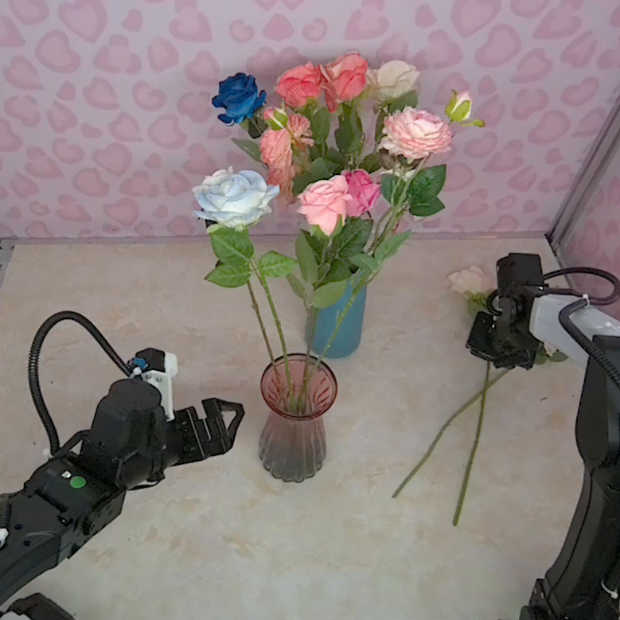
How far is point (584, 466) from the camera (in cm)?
60.0
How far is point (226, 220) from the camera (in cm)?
63.5
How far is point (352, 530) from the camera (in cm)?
86.2
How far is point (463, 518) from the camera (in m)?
0.87
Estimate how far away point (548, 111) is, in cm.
104.4
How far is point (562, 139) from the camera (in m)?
1.09
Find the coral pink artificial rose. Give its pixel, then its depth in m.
(298, 84), 0.814 m
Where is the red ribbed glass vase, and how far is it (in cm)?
(297, 389), 82.2 cm
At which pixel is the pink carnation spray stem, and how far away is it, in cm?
(279, 145), 76.3 cm
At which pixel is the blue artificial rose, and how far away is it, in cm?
(240, 99), 79.3 cm
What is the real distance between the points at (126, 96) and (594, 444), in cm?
84.9
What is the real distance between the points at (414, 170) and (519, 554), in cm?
56.8
